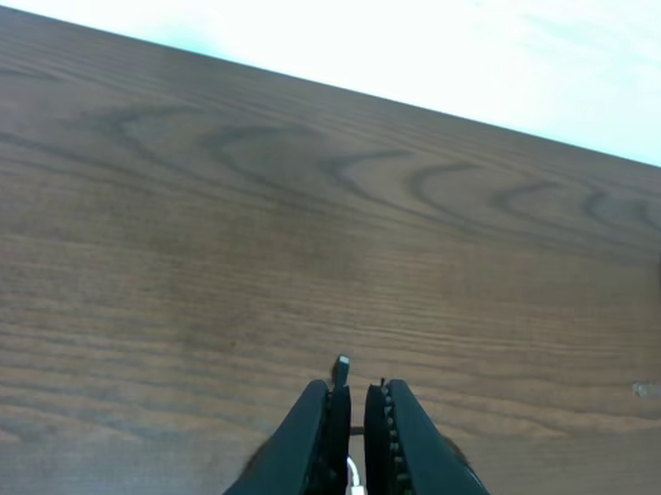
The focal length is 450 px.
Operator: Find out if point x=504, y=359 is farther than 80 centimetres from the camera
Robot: no
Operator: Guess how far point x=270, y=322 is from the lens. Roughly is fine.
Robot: 38 centimetres
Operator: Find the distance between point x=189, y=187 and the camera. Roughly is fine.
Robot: 40 centimetres
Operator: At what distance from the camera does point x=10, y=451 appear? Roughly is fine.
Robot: 30 centimetres
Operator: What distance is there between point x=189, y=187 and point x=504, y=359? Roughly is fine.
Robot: 34 centimetres
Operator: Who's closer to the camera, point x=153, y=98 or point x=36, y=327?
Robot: point x=36, y=327
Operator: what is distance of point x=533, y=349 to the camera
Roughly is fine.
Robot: 44 centimetres
